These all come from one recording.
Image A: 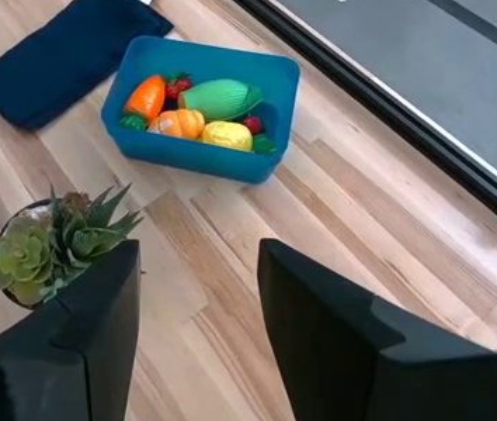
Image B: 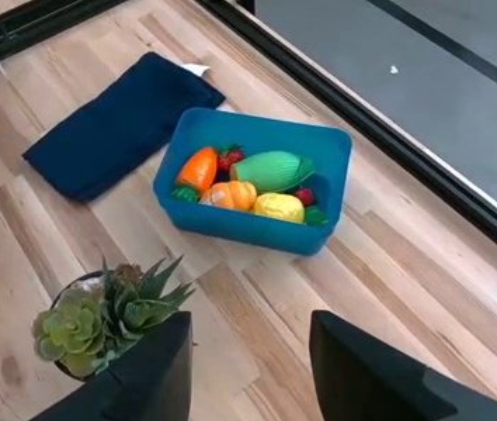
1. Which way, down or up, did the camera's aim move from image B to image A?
down
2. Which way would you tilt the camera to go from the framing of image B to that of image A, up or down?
down
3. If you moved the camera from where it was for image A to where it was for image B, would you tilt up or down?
up
